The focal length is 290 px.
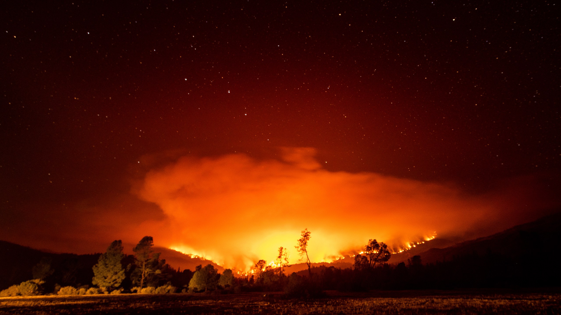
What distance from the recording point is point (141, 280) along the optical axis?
201 ft

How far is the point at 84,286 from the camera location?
186 ft

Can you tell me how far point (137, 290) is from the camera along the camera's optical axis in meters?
61.0

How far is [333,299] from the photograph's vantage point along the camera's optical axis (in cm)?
3869

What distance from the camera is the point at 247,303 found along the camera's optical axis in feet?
113

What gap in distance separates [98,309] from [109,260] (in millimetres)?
36859

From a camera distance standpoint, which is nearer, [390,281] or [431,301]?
[431,301]

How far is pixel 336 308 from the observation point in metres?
26.6

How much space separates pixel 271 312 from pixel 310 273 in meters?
53.9

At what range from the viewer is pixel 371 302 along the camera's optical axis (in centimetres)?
3098

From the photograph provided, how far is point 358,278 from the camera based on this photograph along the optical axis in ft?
249

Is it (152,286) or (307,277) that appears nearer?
(152,286)

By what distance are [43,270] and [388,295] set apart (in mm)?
76732

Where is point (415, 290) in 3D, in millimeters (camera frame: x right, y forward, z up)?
(28038, 59281, -27765)

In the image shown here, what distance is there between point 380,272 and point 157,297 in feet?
193

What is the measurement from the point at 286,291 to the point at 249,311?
23.4 m

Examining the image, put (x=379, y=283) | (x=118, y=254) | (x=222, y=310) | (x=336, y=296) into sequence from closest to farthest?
(x=222, y=310), (x=336, y=296), (x=118, y=254), (x=379, y=283)

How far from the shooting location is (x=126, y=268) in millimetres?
59781

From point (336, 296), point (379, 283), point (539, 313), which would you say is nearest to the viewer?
point (539, 313)

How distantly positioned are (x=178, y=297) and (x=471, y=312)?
139 feet

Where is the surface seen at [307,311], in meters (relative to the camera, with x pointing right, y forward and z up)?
(2.35, 24.58, -13.29)

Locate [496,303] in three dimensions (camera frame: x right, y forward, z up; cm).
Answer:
(2033, 2680, -1370)
